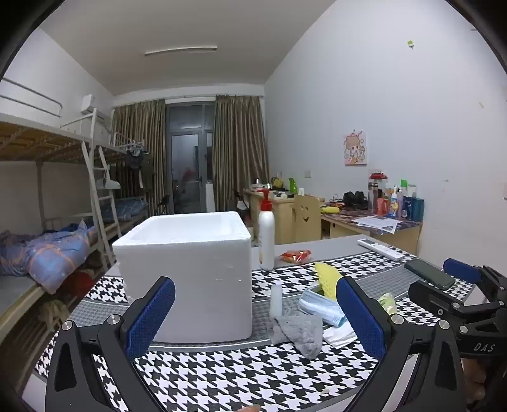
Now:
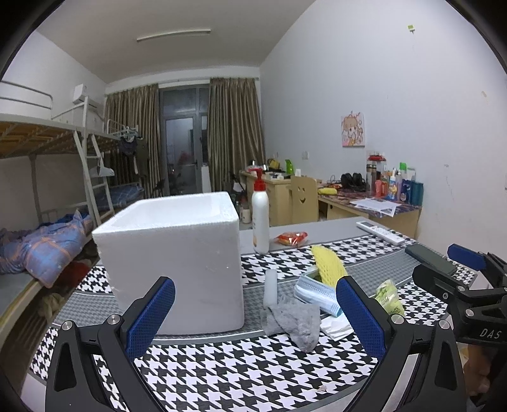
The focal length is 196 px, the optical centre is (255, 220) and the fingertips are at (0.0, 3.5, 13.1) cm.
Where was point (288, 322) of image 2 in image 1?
[293, 332]
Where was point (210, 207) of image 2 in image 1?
[220, 225]
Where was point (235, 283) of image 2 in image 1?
[245, 295]
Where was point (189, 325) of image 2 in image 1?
[200, 334]
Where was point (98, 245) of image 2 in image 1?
[111, 256]
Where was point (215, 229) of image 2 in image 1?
[230, 246]
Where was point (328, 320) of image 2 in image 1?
[330, 330]
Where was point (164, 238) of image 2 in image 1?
[182, 253]
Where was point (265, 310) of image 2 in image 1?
[271, 322]
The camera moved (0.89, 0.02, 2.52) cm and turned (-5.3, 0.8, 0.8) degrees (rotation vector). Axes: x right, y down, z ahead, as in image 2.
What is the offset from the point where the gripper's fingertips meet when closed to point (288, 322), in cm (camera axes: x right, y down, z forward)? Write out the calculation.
In image 1: (293, 332)
Lens distortion: too large to triangulate
Depth by eye ≈ 22.9 cm
Right of the camera ≈ 4.3 cm
Down from the camera ≈ 13.4 cm
From the fingertips = (right, down, depth) − fingertips = (4.3, 13.4, 22.9) − (0.0, 3.5, 13.1) = (4.3, 9.9, 9.8) cm
Would the fingertips close on that exact spot? no
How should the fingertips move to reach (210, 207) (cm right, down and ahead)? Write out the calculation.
In image 1: (220, 225)
Lens distortion: small
Without the rotation = (220, 225) rotated by (5.3, -0.8, -0.8) degrees = (217, 207)
Disparity in x = 217 − 210 = 7 px, too small to triangulate
Depth by eye ≈ 34.8 cm
Right of the camera ≈ -8.2 cm
Down from the camera ≈ -2.3 cm
From the fingertips = (right, down, depth) − fingertips = (-8.2, -2.3, 34.8) − (0.0, 3.5, 13.1) = (-8.2, -5.8, 21.7) cm
Would the fingertips close on that exact spot? no
